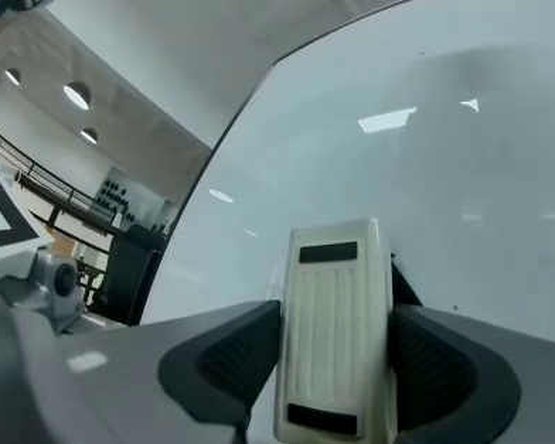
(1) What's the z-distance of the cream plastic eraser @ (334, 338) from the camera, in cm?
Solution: About 8.5 centimeters.
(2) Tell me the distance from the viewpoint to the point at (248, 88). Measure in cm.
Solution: About 255.4 centimeters.
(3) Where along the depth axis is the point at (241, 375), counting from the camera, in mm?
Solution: About 77 millimeters.
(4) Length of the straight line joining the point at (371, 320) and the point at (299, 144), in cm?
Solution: About 22.3 centimeters.
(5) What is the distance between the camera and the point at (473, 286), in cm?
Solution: About 8.2 centimeters.
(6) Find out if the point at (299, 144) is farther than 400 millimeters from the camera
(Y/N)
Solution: N.
